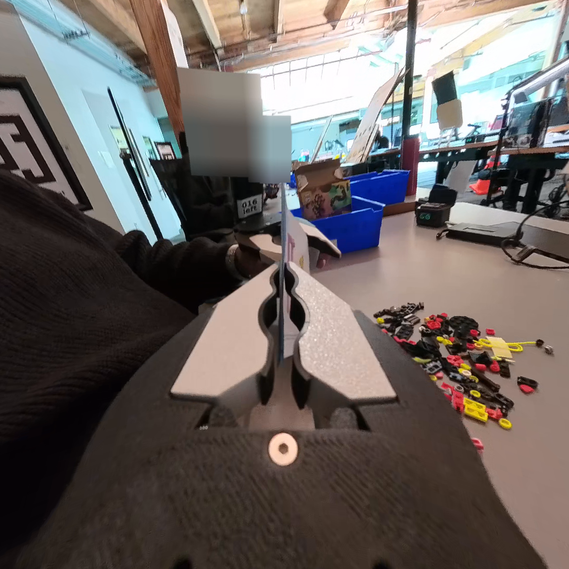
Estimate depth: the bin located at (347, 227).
58.0 centimetres
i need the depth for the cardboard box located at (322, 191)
64.9 centimetres
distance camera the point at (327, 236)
58.8 centimetres
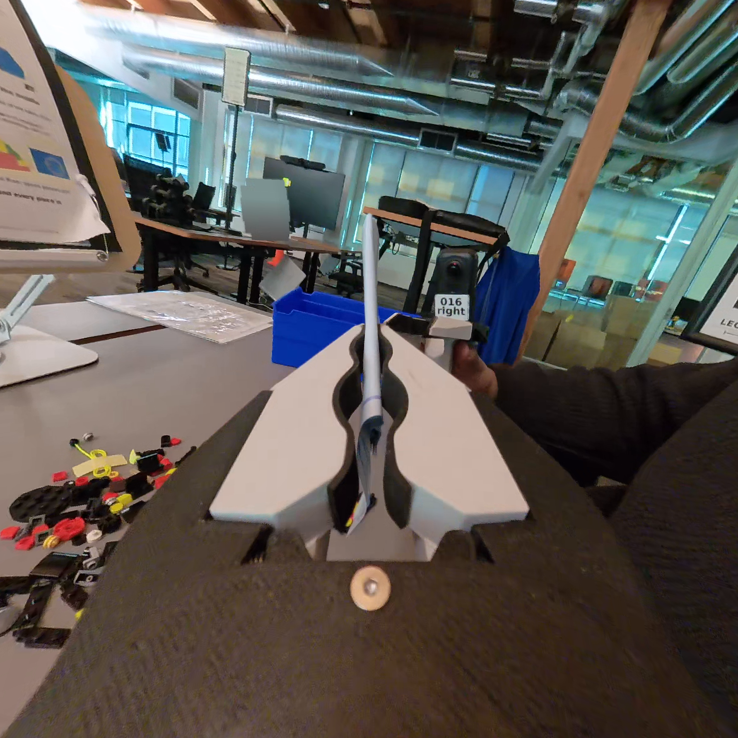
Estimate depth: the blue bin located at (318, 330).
54.2 centimetres
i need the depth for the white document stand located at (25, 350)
42.7 centimetres
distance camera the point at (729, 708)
13.4 centimetres
